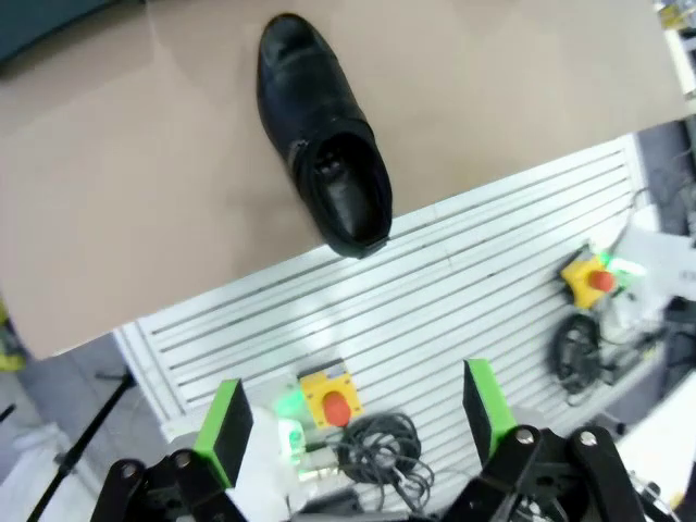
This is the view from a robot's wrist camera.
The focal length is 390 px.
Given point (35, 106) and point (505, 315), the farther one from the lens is point (505, 315).
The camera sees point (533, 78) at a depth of 460 mm.
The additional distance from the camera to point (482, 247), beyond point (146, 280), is 234 mm.
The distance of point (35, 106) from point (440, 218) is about 596 mm.
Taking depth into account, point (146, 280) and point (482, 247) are 503 mm apart.
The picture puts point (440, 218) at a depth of 605 mm.
